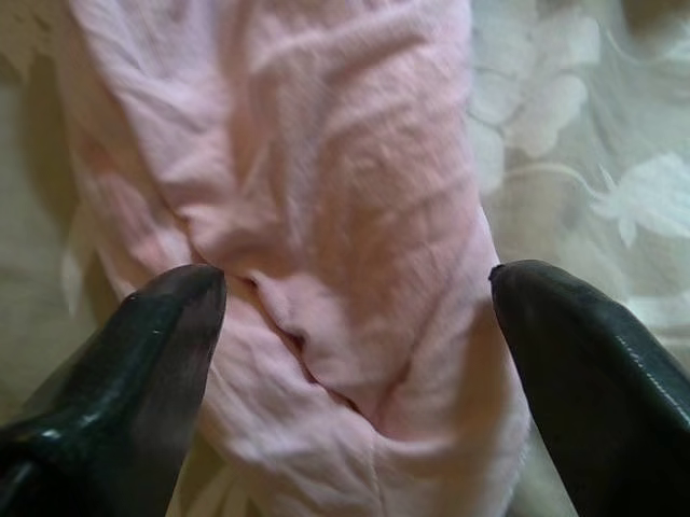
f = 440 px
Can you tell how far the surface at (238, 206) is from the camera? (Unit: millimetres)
That's 110 mm.

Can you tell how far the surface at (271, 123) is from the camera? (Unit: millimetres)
That's 102 mm.

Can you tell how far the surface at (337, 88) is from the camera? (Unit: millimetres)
That's 96 mm.

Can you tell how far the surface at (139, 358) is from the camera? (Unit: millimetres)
That's 61 mm.

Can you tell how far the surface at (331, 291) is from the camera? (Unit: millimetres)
That's 105 mm.

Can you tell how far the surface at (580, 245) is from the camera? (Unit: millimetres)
That's 133 mm.

